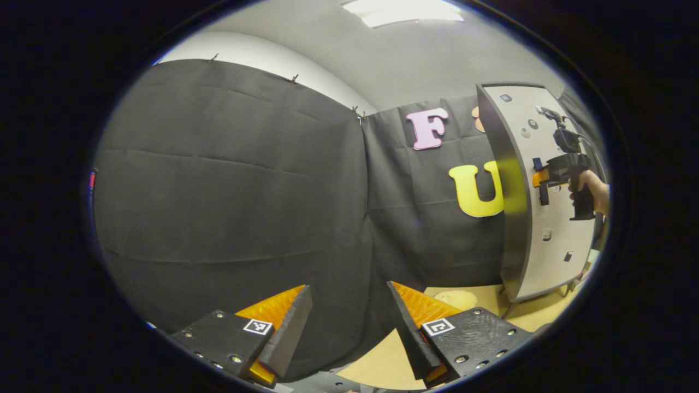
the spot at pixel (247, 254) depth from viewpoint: 0.560 metres
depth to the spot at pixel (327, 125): 1.049 metres
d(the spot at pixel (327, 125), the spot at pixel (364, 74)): 1.615 metres
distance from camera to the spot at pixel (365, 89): 2.125 metres
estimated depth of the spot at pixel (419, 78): 1.701 metres
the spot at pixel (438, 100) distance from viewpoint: 0.978 metres
